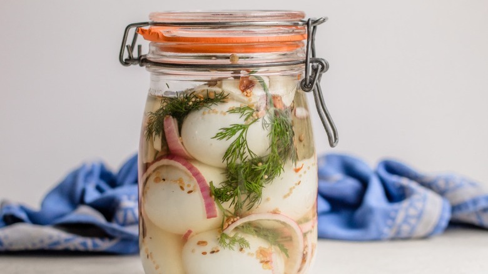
**Question:** narrower than 2.4 in, the fresh dill sprig @ (251,164)?
(A) Yes
(B) No
**Answer:** A

**Question:** How long is the metal wire clasp @ (305,84)?
(A) 7.6 in
(B) 5.0 in
**Answer:** B

**Question:** Give me the longest visible dimension of the orange rubber gasket @ (222,42).
(A) 6.1 in
(B) 3.9 in
**Answer:** B

**Question:** In this image, is the pickled egg @ (213,124) narrower than 1.9 in?
(A) Yes
(B) No
**Answer:** A

